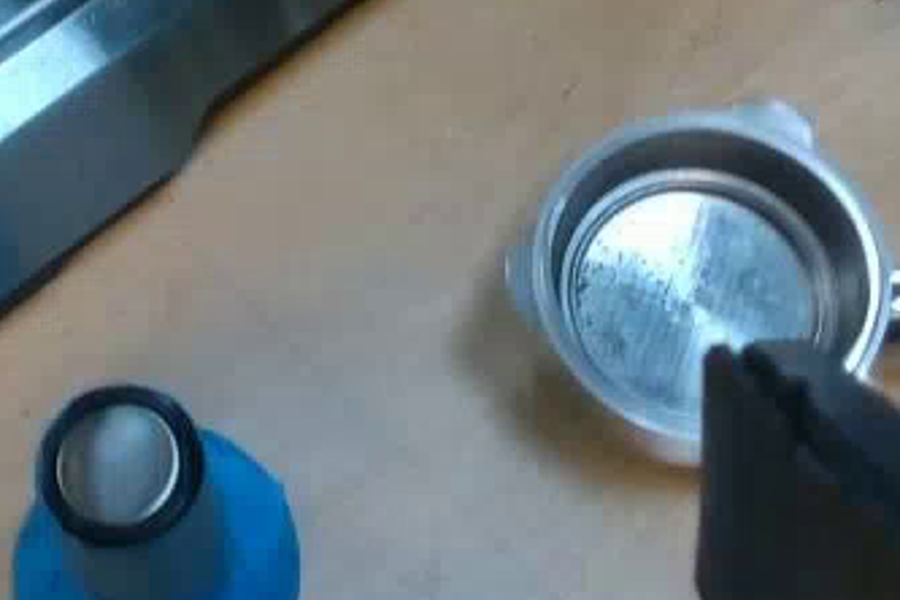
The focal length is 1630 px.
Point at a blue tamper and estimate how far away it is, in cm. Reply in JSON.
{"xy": [155, 560], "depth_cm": 24.0}
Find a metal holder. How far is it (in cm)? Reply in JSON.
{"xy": [701, 285], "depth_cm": 30.0}
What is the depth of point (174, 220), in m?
0.33
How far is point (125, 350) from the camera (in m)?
0.32
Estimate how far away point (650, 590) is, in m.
0.29
